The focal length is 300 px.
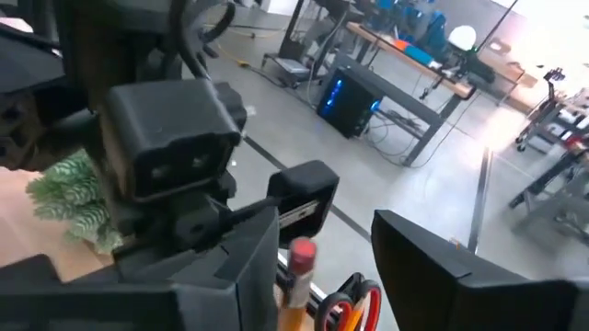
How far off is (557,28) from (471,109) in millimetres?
1251

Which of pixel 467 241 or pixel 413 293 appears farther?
pixel 467 241

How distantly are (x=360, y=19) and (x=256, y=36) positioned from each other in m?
1.614

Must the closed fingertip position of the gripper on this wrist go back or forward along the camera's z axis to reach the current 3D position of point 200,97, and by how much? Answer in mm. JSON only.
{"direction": "forward", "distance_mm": 24}

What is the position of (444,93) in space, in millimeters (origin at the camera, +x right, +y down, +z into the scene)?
(1453, -764, 3020)

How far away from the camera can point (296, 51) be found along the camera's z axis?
11.571ft

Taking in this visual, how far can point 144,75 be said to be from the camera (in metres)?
0.172

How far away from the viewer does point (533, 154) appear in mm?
3917

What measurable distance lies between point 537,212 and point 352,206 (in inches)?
78.86

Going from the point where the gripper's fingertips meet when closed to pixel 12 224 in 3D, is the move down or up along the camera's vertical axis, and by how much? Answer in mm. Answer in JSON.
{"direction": "down", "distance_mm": 44}

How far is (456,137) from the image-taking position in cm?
411.7

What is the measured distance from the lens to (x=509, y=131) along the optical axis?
4109 mm

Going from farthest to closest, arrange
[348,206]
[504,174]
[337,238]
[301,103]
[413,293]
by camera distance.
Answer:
[504,174]
[301,103]
[348,206]
[337,238]
[413,293]

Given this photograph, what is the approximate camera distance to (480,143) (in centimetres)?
415.5

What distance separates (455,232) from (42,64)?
2.663m

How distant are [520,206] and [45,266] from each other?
396.9cm

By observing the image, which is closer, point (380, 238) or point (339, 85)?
point (380, 238)

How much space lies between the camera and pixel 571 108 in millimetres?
3207

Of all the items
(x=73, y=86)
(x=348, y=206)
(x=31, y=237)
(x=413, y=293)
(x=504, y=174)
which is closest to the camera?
(x=413, y=293)

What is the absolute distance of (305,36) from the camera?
3511 millimetres

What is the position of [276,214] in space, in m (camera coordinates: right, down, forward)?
(-0.008, 0.015, 0.099)

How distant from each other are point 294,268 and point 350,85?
9.301 feet

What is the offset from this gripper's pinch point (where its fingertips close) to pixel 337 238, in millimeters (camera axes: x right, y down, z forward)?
(218, 416, 1754)

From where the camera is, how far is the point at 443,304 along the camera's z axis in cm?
6.3

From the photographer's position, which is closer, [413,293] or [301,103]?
[413,293]

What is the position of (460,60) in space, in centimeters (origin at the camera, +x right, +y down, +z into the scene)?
(143.7, -97.6, 267.2)

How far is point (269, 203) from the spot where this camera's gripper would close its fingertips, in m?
0.081
